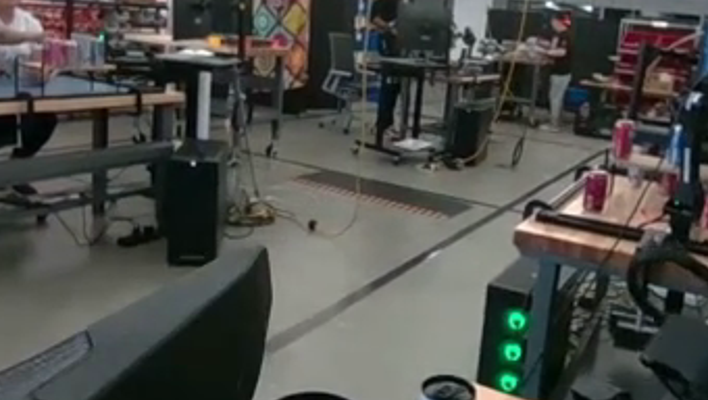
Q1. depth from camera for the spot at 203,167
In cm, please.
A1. 373.6 cm

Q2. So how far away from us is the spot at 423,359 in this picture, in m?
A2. 2.883 m

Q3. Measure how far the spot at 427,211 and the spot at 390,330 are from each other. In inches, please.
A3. 74.4 in

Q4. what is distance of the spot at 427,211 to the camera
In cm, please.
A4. 491.0 cm

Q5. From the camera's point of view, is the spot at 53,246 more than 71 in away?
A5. Yep

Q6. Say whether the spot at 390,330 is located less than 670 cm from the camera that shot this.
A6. Yep

